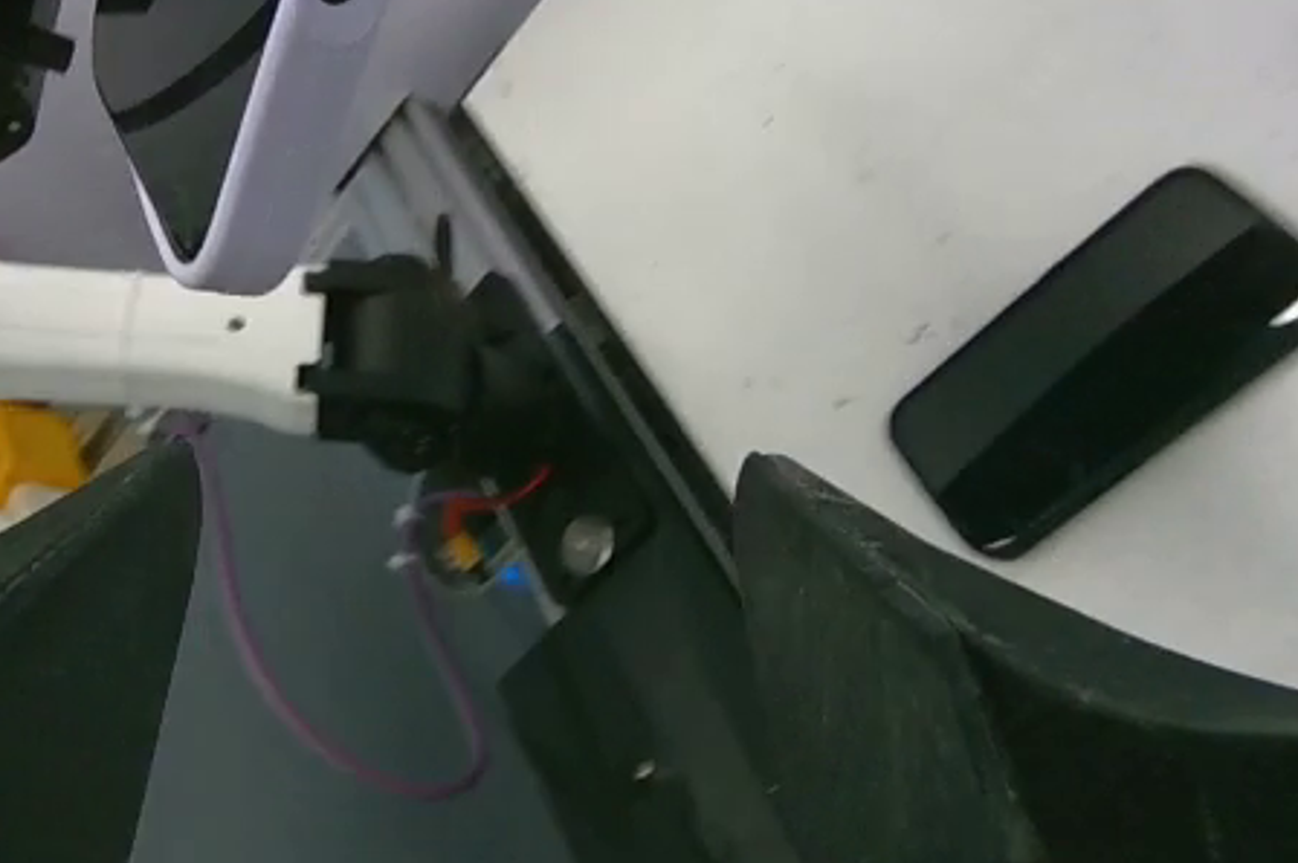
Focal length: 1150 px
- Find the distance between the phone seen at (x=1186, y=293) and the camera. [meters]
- Maybe 0.387m.
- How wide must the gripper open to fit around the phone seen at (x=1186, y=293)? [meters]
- Somewhere near 0.073m.
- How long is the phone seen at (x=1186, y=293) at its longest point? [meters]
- Roughly 0.146m.
